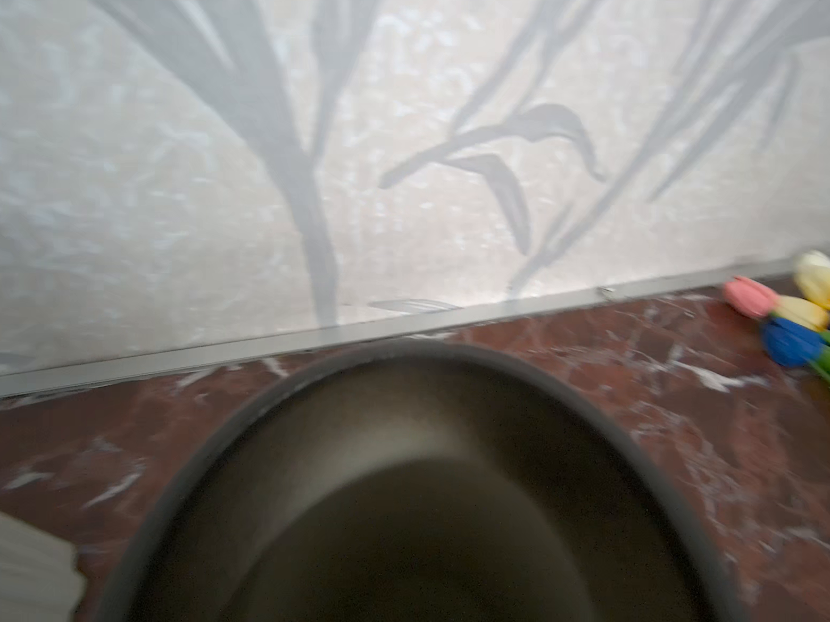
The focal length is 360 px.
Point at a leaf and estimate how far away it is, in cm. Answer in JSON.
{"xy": [411, 306], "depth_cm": 38.0}
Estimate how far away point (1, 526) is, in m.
0.171
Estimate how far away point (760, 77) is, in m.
0.310
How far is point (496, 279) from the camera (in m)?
0.388
